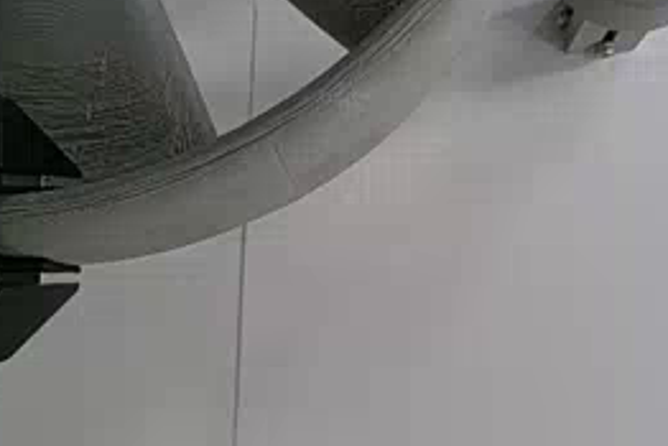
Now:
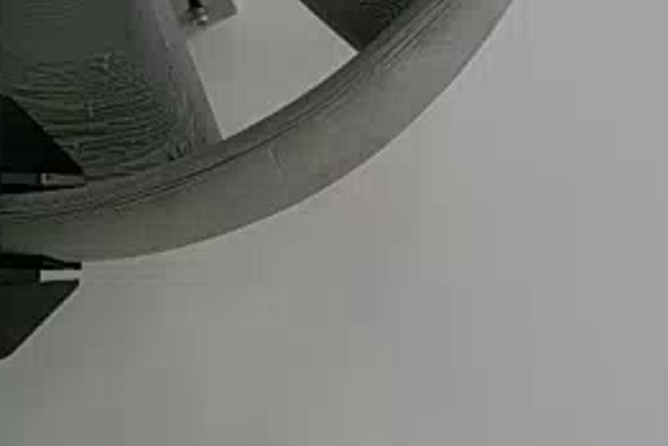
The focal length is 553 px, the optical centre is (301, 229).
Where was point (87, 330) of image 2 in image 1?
[449, 348]
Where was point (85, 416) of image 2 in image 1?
[436, 420]
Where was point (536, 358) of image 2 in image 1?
out of view
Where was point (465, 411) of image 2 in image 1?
out of view
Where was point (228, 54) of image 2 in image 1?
[613, 137]
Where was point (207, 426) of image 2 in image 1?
out of view
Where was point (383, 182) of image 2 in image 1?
out of view
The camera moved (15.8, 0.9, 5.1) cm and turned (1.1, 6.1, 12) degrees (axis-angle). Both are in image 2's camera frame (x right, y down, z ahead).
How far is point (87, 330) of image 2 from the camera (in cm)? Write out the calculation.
In image 1: (449, 348)
Lens distortion: small
With the camera's turn undone = (449, 348) rotated by (-1.1, -6.1, -12) degrees = (410, 329)
Shift in x = 410 - 87 = 323 px
Pixels from centre = 410 - 301 = 109 px
Depth = (focal length × move right - pixels from centre × move ahead) / shift = (553 × 15.8 - 109 × 5.1) / 323 = (8737.4 - 555.9) / 323 = 8181.5 / 323 = 25.3 cm
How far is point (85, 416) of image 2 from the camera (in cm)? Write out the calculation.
In image 1: (436, 420)
Lens distortion: small
With the camera's turn undone = (436, 420) rotated by (-1.1, -6.1, -12) degrees = (413, 402)
Shift in x = 413 - 85 = 328 px
Pixels from centre = 413 - 301 = 112 px
Depth = (focal length × move right - pixels from centre × move ahead) / shift = (553 × 15.8 - 112 × 5.1) / 328 = (8737.4 - 571.2) / 328 = 8166.2 / 328 = 24.9 cm
